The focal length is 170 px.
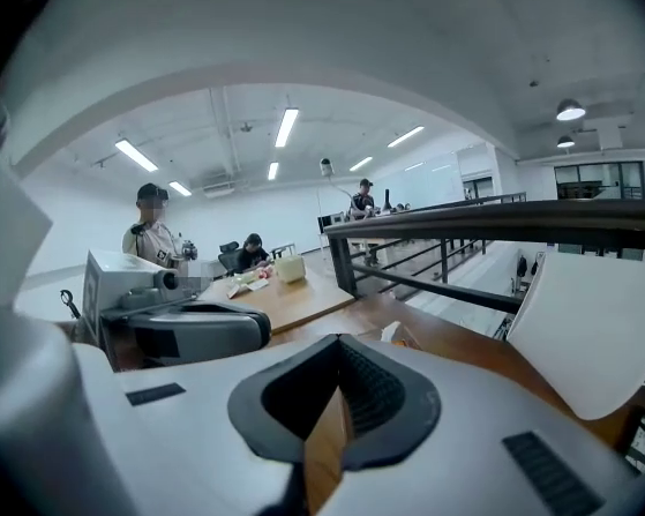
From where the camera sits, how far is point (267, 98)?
7.699 feet

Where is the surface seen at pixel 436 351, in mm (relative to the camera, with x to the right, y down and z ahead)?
(234, 200, 298)

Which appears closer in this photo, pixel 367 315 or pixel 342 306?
pixel 367 315

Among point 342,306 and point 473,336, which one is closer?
point 473,336

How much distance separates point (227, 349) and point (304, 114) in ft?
13.681

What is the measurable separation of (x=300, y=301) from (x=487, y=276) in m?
2.342

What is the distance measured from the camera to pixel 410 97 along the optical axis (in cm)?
125.2

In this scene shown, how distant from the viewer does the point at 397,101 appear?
1.314m

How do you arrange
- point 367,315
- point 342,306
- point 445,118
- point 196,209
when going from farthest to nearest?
point 196,209 → point 445,118 → point 342,306 → point 367,315

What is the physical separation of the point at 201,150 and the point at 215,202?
1831 millimetres

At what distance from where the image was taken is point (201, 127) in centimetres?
248.0

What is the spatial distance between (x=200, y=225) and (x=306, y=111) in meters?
4.356

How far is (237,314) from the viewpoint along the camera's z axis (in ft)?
0.359

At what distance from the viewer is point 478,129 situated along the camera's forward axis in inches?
71.52

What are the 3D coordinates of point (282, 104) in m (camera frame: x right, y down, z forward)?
(-0.814, -2.814, 2.579)

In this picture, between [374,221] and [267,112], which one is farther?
[267,112]

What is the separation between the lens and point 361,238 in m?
0.773

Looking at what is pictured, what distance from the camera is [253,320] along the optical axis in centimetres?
10.4

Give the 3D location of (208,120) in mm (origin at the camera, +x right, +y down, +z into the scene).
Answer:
(-2132, -2434, 2388)

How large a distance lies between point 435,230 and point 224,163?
527.6cm

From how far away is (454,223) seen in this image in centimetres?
35.1

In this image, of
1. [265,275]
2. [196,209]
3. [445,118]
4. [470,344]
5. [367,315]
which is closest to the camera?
[470,344]

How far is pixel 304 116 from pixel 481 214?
4.005m
